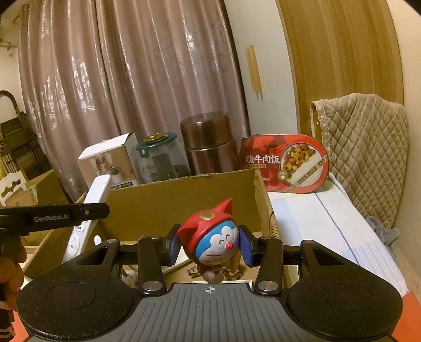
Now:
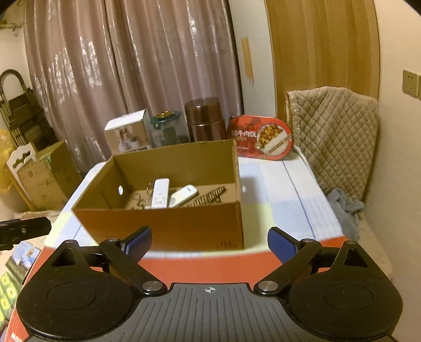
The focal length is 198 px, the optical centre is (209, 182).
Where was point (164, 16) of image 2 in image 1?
[159, 32]
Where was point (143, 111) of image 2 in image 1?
[126, 134]
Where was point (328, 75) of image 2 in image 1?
[354, 80]
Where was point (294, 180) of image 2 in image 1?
[337, 219]
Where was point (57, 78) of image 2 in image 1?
[49, 102]
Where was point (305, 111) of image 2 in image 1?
[335, 125]
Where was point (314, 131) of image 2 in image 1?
[346, 150]
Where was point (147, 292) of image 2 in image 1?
on the gripper
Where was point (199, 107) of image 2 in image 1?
[200, 123]
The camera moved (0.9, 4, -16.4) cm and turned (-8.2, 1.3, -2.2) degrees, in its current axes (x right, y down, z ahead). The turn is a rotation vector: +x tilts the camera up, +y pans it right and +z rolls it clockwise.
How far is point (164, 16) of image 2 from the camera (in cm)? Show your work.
Same point in image 1: (159, 32)
Lens distortion: too large to triangulate
Depth ≈ 99.1 cm
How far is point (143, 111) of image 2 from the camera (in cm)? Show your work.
Same point in image 1: (126, 134)
Lens distortion: too large to triangulate
Depth ≈ 59.1 cm
